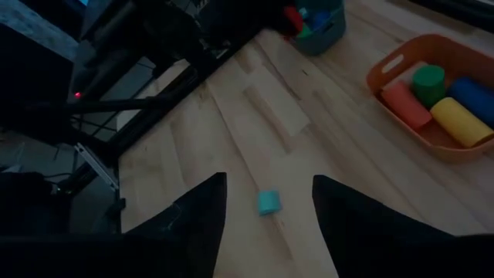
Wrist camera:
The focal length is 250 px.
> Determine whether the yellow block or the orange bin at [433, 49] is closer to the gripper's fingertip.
the yellow block
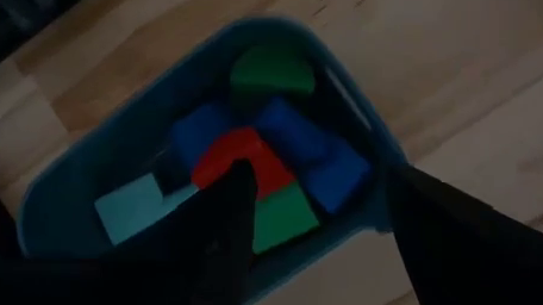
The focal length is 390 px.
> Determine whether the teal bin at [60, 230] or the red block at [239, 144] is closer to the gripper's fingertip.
the red block
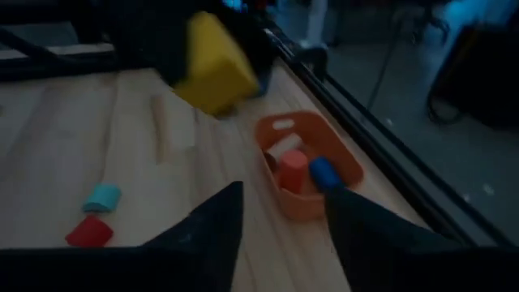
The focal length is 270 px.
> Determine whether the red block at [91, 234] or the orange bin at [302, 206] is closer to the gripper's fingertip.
the orange bin
